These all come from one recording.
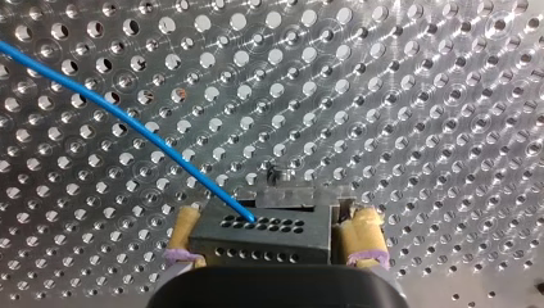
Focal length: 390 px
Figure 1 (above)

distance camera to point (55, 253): 28 cm
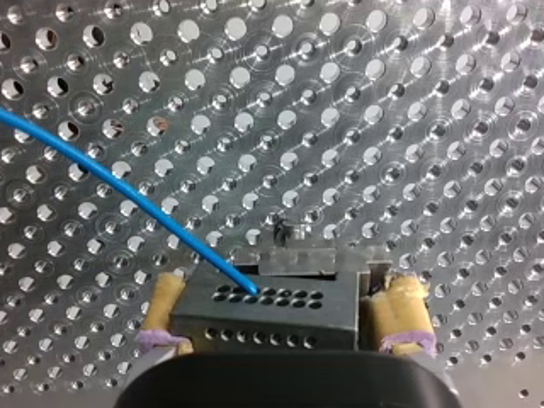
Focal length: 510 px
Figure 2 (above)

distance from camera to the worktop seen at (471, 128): 24 cm
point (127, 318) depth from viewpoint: 28 cm
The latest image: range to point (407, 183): 25 cm
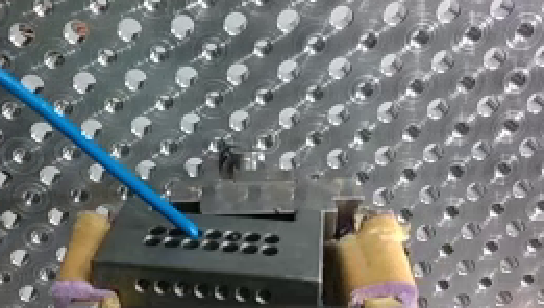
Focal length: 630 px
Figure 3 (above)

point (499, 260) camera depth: 30 cm
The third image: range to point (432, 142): 27 cm
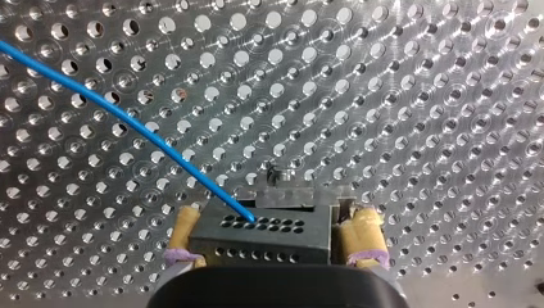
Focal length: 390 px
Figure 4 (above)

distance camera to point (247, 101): 24 cm
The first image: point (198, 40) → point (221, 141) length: 6 cm
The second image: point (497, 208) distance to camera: 26 cm
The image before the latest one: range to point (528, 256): 30 cm
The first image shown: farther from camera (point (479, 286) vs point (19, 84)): point (479, 286)
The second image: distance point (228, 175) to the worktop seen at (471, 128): 12 cm
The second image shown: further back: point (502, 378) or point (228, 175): point (502, 378)
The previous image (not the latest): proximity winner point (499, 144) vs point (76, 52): point (76, 52)
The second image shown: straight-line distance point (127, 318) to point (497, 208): 20 cm
